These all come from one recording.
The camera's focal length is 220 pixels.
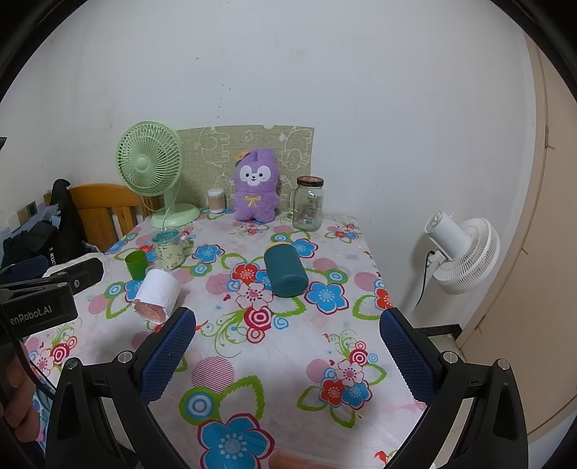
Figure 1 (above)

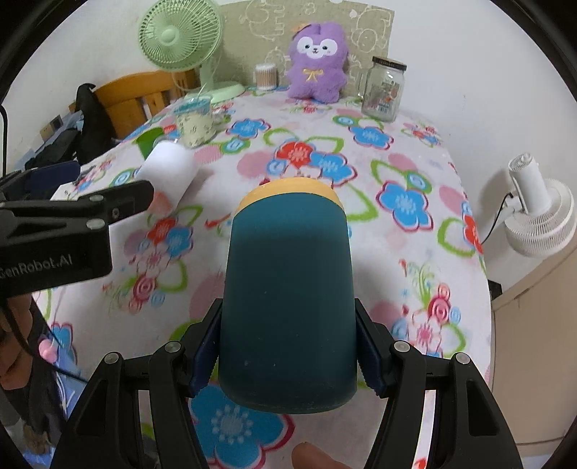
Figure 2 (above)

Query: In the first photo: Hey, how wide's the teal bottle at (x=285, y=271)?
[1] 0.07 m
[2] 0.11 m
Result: 1
